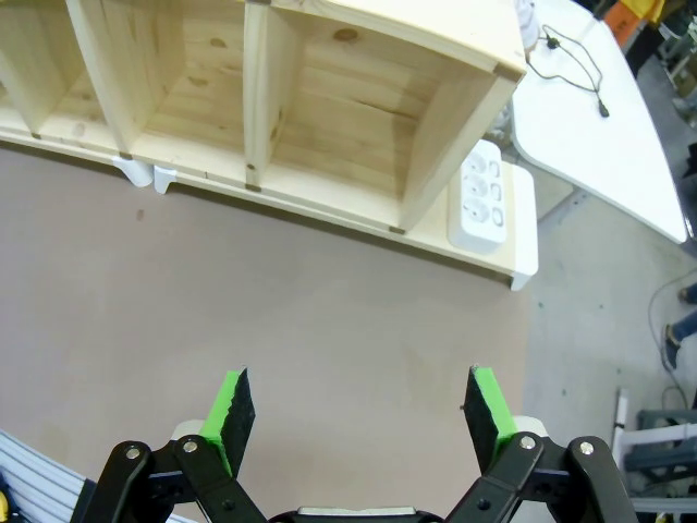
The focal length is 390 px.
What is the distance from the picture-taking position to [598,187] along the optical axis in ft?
2.421

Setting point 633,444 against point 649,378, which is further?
point 649,378

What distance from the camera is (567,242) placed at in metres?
1.810

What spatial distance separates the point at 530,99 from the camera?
792mm

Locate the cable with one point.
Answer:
[576, 60]

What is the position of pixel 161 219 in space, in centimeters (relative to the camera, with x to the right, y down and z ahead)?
(-25.7, -6.9, 49.7)

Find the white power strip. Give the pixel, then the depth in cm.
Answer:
(481, 196), 50.9 cm

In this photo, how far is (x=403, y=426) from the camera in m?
0.469

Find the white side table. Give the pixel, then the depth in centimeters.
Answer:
(610, 153), 80.5 centimeters

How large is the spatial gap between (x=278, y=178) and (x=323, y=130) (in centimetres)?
10.5

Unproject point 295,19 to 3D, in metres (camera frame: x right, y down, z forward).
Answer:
(-0.054, -0.253, 0.340)

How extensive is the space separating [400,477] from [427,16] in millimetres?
486

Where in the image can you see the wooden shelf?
[328,98]

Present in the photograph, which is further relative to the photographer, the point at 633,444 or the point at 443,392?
the point at 633,444

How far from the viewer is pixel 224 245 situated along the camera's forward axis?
504mm

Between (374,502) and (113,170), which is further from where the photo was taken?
(113,170)

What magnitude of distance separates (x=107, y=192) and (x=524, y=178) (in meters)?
0.652

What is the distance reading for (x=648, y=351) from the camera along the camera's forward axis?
1.697 meters

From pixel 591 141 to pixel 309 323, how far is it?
2.643 feet

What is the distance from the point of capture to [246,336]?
0.468 meters

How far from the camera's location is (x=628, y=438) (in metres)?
1.357
